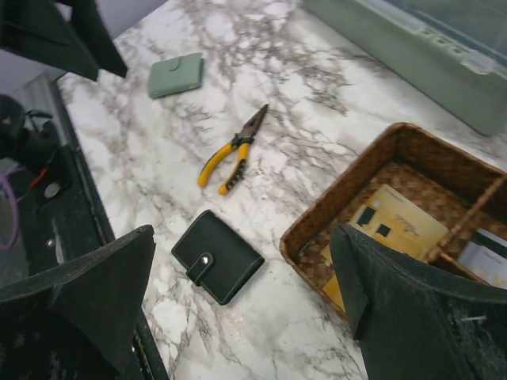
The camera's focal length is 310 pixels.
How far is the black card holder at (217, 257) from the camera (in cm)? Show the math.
Actual size ≈ 7.6 cm
Edge pixels: (193, 281), (235, 234)
Size in pixels = √((235 - 193)² + (281 - 234)²) = 63 px
Distance = focal length × actual size / size in pixels = 310 × 7.6 / 63 = 37.4 cm
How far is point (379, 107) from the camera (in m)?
0.43
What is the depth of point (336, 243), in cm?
15.4
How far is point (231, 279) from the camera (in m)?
0.36
